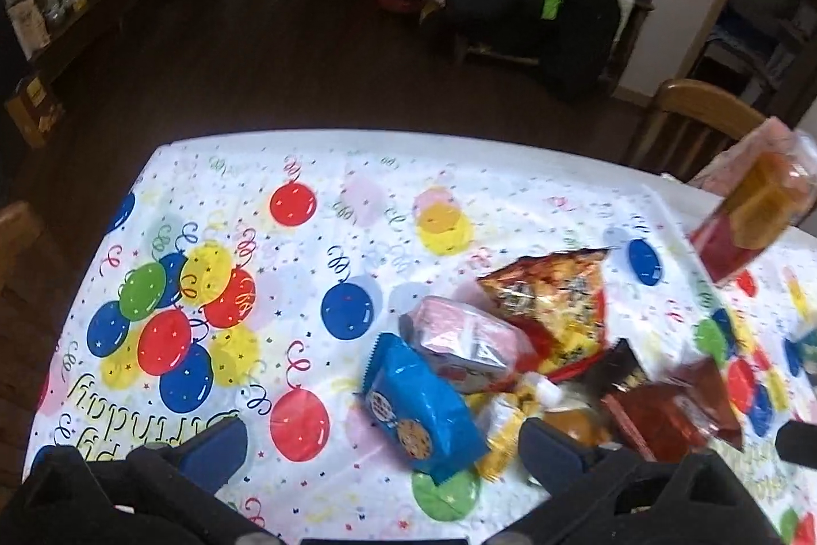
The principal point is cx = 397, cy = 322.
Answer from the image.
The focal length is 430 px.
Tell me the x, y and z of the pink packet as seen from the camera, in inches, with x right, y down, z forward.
(1.4, 0.4, 9.2)

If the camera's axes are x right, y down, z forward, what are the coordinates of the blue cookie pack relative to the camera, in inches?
(0.8, 1.8, 9.0)

